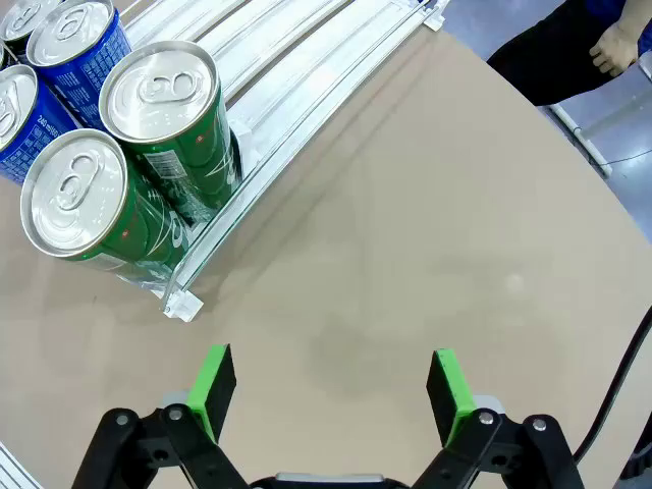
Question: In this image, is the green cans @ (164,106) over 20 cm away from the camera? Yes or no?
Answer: no

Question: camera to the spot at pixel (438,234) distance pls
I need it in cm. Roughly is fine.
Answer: about 29 cm

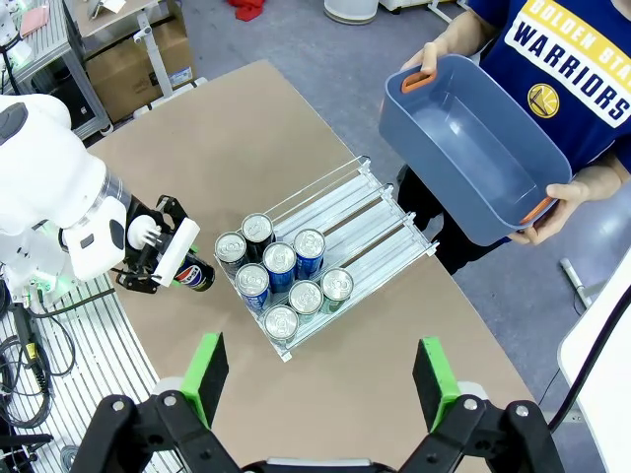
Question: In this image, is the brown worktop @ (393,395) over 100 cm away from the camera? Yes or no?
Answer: no

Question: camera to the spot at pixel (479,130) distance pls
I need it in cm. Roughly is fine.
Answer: about 58 cm

